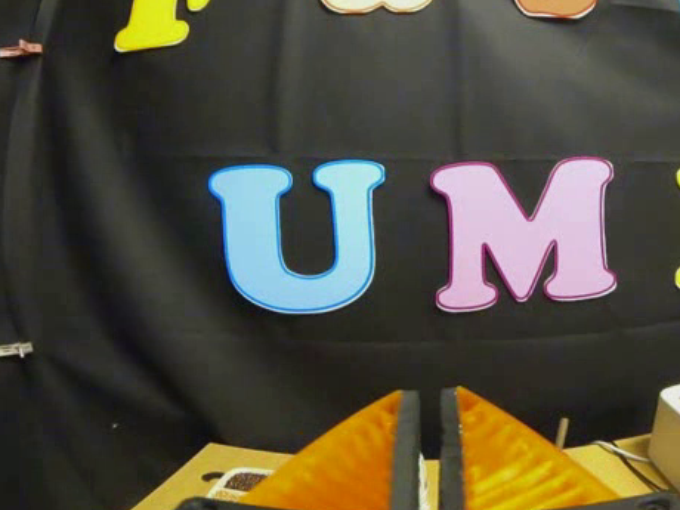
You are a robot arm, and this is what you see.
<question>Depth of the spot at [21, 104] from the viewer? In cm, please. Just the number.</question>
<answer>83.1</answer>
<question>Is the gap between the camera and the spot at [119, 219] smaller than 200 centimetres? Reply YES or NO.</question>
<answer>YES</answer>
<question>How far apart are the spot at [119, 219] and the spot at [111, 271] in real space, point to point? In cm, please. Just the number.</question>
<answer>11.9</answer>
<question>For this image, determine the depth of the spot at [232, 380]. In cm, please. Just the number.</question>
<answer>89.6</answer>
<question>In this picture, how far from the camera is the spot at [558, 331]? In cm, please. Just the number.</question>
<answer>83.3</answer>
